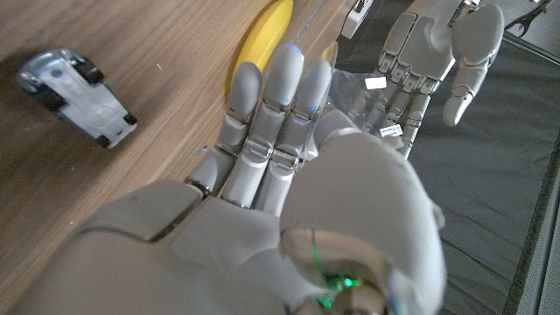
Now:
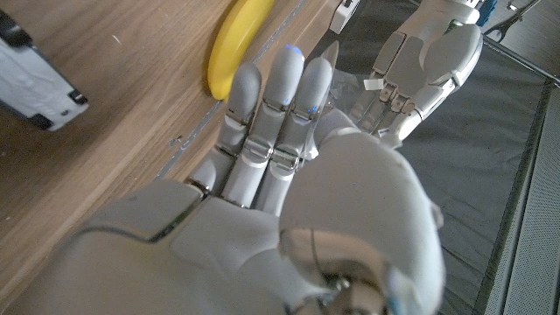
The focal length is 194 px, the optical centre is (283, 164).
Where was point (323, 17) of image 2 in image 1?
[335, 23]
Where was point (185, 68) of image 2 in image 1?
[212, 85]
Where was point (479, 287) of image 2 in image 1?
[507, 295]
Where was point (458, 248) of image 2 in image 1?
[480, 253]
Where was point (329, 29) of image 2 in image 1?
[341, 34]
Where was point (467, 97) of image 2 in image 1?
[487, 96]
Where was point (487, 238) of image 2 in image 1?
[514, 243]
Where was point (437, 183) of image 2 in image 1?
[457, 185]
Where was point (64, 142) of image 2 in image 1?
[115, 156]
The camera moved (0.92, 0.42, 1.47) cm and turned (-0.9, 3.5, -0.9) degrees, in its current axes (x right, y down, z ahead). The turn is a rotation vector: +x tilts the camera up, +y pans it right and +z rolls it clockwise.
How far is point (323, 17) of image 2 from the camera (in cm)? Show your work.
Same point in image 1: (335, 23)
Lens distortion: small, but non-square pixels can throw off triangulation
Depth by eye ≈ 60.8 cm
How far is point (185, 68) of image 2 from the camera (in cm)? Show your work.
Same point in image 1: (212, 85)
Lens distortion: small, but non-square pixels can throw off triangulation
Depth by eye ≈ 22.6 cm
